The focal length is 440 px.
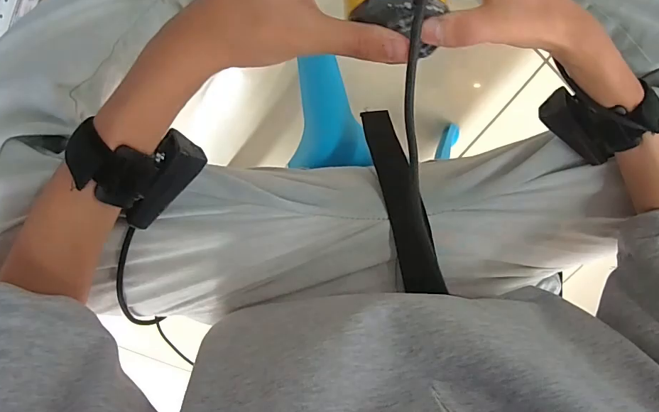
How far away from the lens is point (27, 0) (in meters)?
0.451

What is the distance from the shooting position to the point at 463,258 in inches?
15.00

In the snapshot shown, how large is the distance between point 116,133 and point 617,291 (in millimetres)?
369

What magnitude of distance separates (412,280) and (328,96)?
26.3cm

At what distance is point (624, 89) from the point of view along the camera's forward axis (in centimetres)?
23.9

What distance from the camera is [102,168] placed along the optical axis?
0.219 metres

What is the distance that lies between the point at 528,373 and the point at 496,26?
190 mm

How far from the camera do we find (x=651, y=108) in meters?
0.241

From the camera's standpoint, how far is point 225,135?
740 mm

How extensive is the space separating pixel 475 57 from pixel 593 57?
0.469 metres

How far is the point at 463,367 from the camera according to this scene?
230 mm

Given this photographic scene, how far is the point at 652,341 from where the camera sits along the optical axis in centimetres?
22.4

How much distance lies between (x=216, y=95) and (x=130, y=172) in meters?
0.524

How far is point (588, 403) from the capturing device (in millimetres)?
183

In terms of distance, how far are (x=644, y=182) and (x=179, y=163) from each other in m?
0.350

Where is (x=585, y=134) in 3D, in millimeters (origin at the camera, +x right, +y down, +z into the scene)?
(202, -54, 301)

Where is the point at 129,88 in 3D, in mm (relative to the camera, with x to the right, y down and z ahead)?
(-116, -65, 226)

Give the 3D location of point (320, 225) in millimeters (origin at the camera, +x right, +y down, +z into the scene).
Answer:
(-7, 16, 352)
